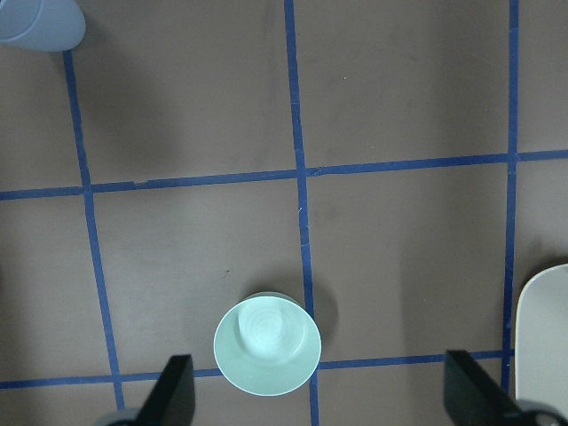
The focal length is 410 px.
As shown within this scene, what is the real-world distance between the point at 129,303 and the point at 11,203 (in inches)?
7.01

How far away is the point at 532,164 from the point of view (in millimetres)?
460

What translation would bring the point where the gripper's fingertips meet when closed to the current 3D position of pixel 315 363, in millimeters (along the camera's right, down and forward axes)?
(18, 111, 299)

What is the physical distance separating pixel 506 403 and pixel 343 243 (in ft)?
1.206

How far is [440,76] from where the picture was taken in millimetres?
444

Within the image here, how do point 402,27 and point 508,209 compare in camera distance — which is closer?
point 402,27

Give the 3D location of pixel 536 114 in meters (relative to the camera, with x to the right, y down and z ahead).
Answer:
(0.272, -0.106, 0.450)

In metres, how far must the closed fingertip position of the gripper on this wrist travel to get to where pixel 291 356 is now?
0.359

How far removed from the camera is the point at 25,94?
451 millimetres

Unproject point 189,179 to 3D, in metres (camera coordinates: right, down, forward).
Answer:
(-0.114, -0.035, 0.466)

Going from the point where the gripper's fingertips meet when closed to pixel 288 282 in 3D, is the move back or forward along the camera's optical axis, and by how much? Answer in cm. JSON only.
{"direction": "forward", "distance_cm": 32.8}

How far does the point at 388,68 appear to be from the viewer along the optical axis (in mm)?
443

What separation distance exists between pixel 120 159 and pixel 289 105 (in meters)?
0.200

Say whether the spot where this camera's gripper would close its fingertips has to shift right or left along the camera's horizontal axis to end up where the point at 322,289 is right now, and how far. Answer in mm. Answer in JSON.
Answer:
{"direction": "right", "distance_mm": 29}

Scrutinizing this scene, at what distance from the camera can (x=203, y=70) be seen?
0.444m

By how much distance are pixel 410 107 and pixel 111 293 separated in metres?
0.408

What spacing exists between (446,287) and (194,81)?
1.228 feet

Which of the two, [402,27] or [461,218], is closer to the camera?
[402,27]

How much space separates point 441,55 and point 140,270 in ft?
1.368

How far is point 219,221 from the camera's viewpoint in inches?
18.68

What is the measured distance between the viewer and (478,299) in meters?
0.490

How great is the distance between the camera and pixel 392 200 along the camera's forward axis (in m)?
0.469

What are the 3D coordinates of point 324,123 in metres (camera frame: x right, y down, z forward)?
(0.039, -0.096, 0.454)

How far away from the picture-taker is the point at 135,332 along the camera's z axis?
500 millimetres

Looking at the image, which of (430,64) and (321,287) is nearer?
(430,64)
